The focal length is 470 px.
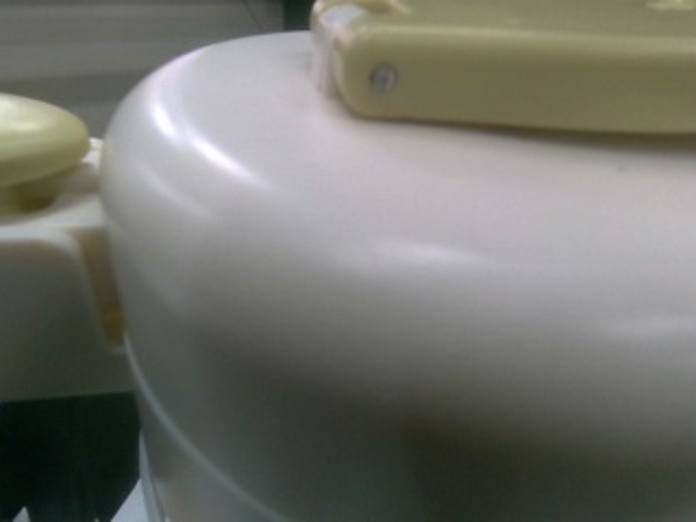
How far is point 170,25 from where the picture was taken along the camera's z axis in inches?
48.73

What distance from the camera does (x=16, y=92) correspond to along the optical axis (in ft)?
3.68

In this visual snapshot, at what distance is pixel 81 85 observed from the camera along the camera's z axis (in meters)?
1.20

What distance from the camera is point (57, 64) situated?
3.759 feet

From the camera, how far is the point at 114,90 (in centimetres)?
124.7

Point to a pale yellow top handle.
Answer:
(562,66)
